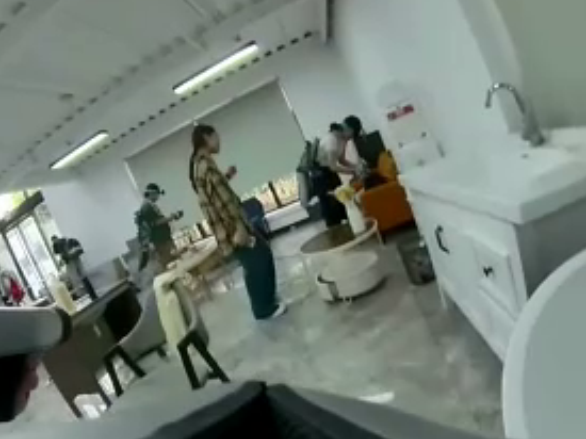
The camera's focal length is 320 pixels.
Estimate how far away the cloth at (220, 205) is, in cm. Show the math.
Physical size ≈ 74.6 cm
Edges: (197, 158), (240, 244)
Size in pixels = √((240 - 197)² + (244 - 158)²) = 96 px
Depth = focal length · physical size / size in pixels = 320 · 74.6 / 96 = 248.7 cm
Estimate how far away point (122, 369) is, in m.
2.586
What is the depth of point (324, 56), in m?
4.623
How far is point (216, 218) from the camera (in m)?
2.427
